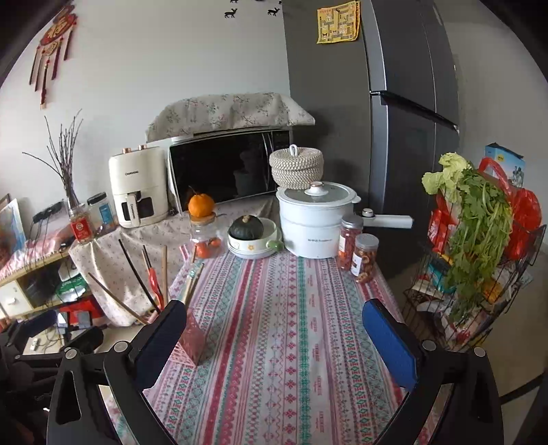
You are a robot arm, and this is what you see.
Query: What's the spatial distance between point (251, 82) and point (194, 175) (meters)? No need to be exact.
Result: About 0.62 m
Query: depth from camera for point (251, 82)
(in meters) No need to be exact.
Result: About 0.84 m
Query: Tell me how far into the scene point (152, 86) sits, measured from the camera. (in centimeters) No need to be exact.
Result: About 66 cm
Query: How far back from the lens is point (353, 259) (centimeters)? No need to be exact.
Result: About 50 cm
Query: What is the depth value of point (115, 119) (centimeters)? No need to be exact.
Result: About 64 cm
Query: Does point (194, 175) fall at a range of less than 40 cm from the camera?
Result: Nope
